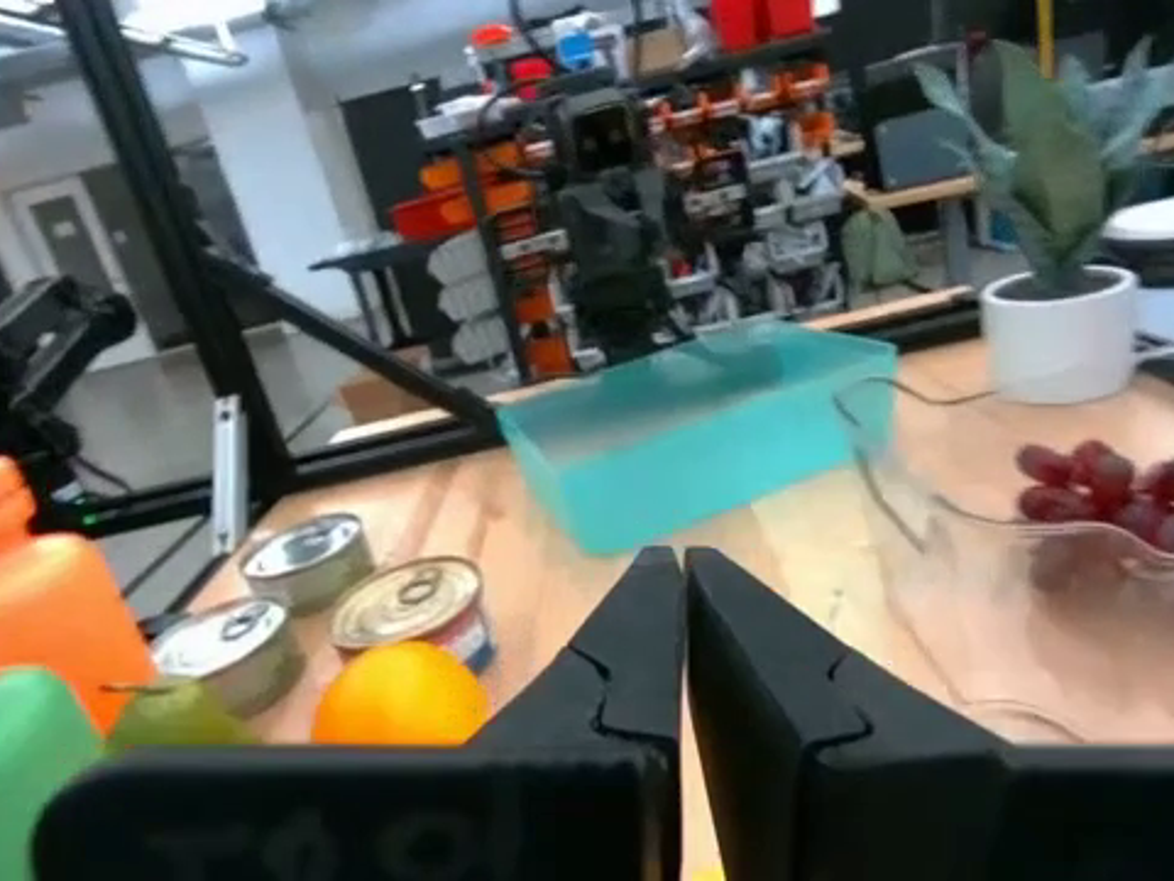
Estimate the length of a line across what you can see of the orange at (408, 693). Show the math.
Real span ≈ 6.5 cm
Edges: (324, 693), (485, 693)
Span in pixels = 485 − 324 = 161 px
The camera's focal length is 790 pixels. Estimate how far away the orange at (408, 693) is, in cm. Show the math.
Distance = focal length × real span ÷ span in pixels = 790 × 6.5 ÷ 161 = 31.9 cm
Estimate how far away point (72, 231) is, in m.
4.55
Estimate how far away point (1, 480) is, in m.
0.33
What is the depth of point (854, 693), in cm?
6.5
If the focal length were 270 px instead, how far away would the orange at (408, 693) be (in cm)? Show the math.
Distance = focal length × real span ÷ span in pixels = 270 × 6.5 ÷ 161 = 10.9 cm
